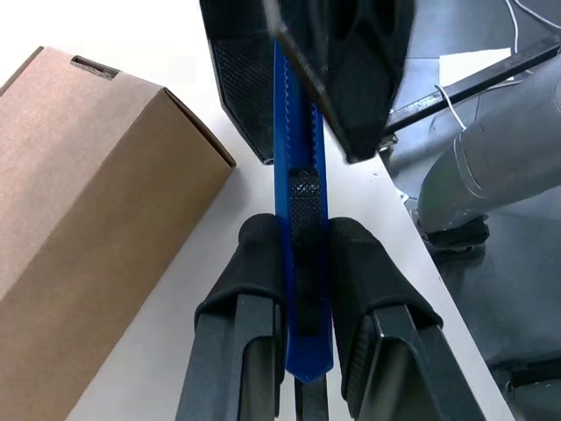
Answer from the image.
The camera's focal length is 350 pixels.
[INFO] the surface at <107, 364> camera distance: 17.6 centimetres
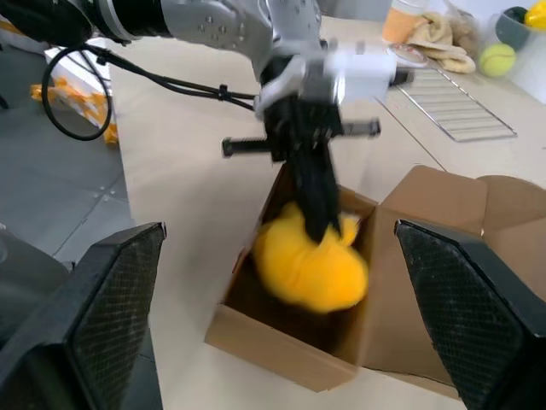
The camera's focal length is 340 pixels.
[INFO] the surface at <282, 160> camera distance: 25.1 centimetres
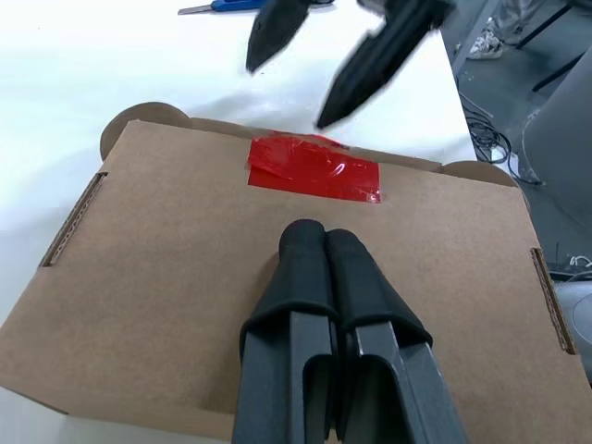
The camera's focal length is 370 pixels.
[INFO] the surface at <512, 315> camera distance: 10.7 centimetres
